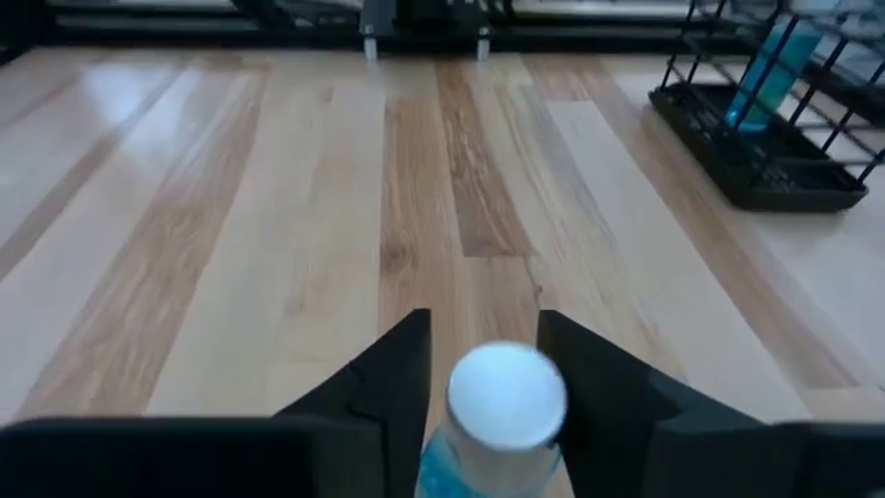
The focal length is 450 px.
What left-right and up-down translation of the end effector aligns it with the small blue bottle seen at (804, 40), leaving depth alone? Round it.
Right 21 cm, up 8 cm
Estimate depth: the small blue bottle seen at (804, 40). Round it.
Roughly 27 cm
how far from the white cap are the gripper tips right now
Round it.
Roughly 3 cm
